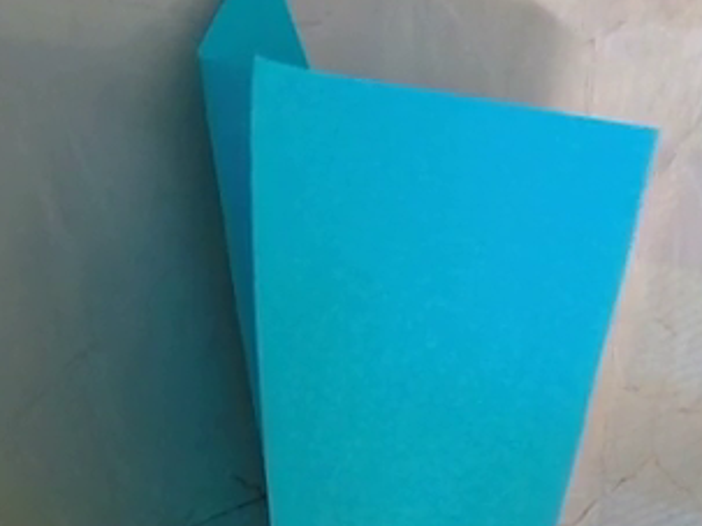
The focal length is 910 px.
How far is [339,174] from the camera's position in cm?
9.6

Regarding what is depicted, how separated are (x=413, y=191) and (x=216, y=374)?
30mm

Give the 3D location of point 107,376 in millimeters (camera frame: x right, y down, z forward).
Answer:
(-23, 11, 86)

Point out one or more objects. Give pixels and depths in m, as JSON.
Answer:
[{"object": "paper", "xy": [434, 422], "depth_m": 0.114}]

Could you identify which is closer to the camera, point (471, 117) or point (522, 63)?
point (471, 117)

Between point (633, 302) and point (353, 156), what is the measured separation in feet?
0.408

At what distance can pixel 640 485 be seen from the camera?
247mm

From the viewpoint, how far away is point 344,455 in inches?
4.04

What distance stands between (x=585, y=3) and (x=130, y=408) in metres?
0.100

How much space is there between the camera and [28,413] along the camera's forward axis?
0.079 meters

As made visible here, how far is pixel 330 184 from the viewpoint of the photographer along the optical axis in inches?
3.73

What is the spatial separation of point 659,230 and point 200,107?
143mm

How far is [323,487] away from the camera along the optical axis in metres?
0.101

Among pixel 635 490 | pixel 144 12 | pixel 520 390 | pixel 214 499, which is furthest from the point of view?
pixel 635 490

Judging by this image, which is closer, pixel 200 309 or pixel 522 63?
pixel 200 309

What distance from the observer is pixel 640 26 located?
0.554ft

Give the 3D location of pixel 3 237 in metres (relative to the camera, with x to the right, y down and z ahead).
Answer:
(-0.028, -0.002, 0.074)

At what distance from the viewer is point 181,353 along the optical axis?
93 mm
